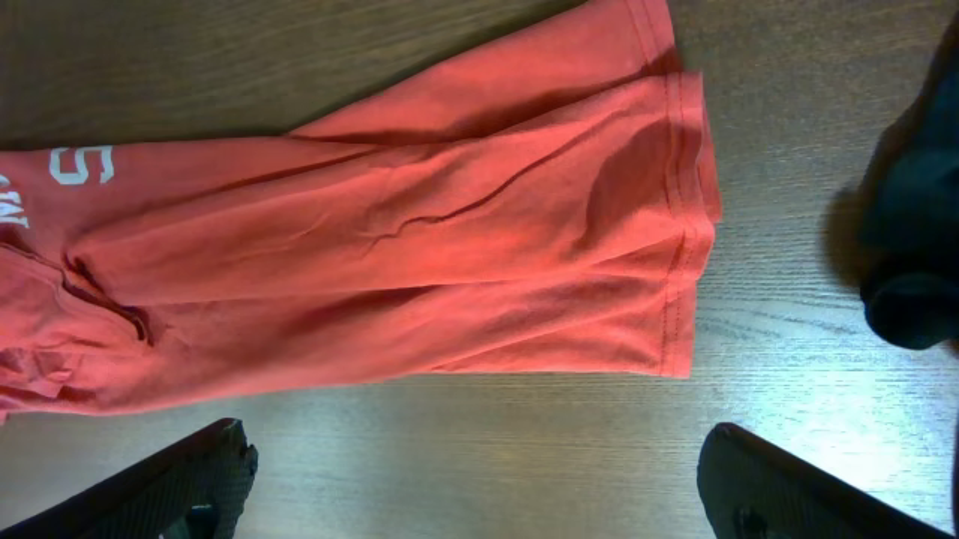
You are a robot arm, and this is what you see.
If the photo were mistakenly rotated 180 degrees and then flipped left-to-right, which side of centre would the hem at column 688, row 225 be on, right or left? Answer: right
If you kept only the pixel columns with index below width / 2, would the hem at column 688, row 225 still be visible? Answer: no
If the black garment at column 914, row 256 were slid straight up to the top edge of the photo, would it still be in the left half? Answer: no
